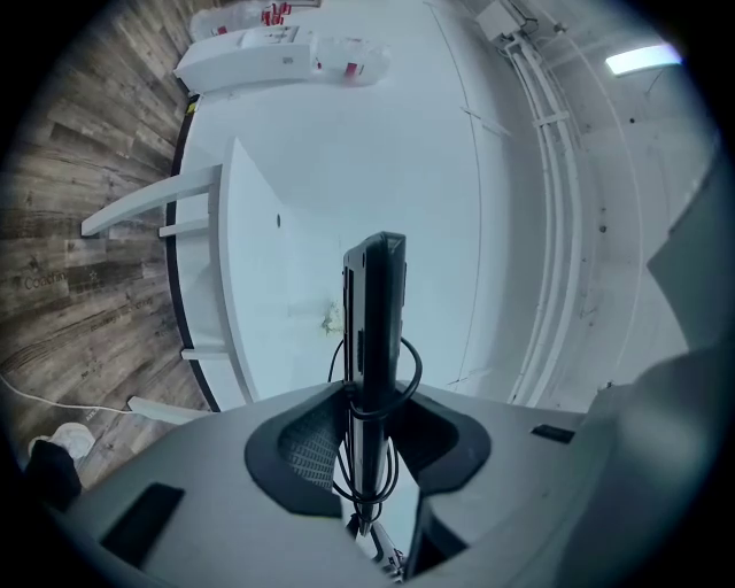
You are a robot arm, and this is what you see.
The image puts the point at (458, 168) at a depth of 1085 millimeters.
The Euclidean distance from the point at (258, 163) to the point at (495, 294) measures 2118 millimeters.
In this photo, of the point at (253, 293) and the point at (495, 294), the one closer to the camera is the point at (253, 293).
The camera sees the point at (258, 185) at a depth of 457 millimeters.
